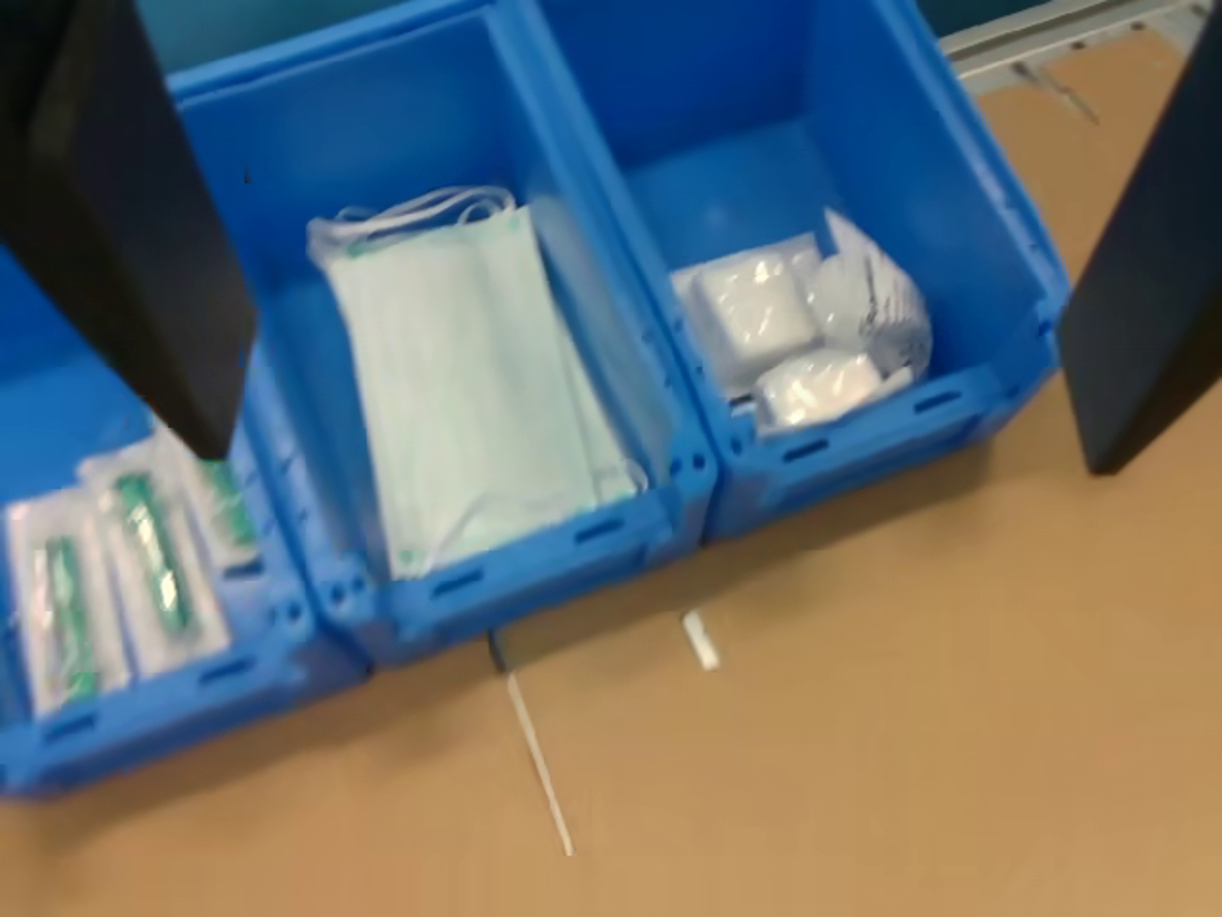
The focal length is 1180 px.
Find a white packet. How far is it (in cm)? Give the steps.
Position in the image: (65, 610)
Edges: (13, 611), (110, 591)
Size in the image = √((110 − 13)² + (611 − 591)²) = 99 px
Real size ≈ 4.1 cm
Distance from the camera = focal length × real size / size in the image = 1180 × 4.1 / 99 = 48.9 cm
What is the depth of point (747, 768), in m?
0.469
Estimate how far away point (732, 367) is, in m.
0.527
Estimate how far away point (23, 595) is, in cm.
50.3
